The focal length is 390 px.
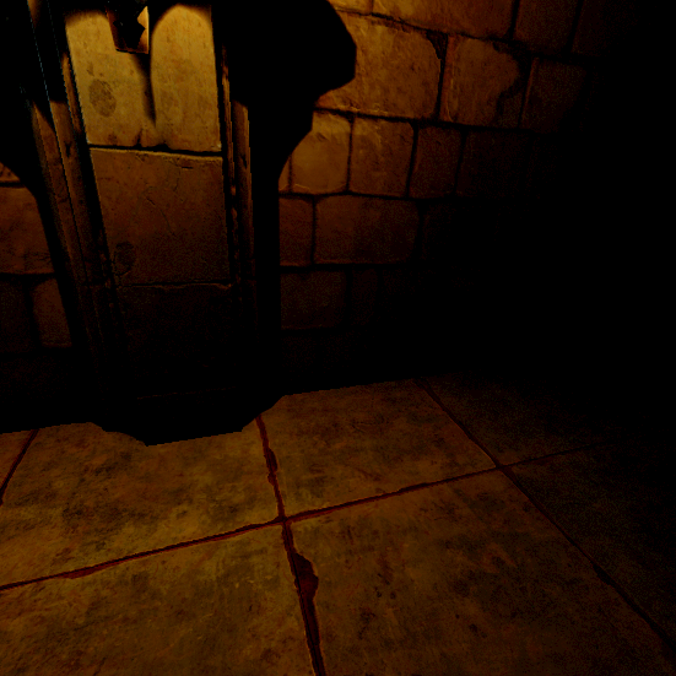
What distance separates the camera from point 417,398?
8.15 ft

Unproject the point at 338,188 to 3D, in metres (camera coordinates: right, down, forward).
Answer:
(0.01, -0.77, 2.04)

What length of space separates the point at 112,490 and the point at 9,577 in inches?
16.3

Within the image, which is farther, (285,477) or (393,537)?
(285,477)

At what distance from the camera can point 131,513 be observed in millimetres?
1617

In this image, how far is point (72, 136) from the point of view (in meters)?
1.53

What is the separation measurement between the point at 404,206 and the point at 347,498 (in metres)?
1.55

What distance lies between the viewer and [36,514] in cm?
160

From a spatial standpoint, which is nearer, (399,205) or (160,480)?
(160,480)

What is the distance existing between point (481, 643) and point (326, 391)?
153cm

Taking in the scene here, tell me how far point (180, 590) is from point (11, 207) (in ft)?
5.41

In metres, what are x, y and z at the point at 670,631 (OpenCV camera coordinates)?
(1.10, 0.97, 1.24)

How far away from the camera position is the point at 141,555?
4.76 feet

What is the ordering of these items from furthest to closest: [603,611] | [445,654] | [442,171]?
[442,171], [603,611], [445,654]

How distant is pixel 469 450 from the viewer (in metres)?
2.03

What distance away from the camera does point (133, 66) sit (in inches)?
54.6

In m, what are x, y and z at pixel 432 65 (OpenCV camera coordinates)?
(0.47, -1.35, 1.94)

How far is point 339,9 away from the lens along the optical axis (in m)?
1.73

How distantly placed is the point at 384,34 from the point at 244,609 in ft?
7.90

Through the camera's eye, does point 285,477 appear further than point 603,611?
Yes

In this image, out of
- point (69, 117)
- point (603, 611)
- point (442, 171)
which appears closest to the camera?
point (603, 611)

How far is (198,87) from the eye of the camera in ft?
4.80

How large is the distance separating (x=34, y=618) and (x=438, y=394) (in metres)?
2.11
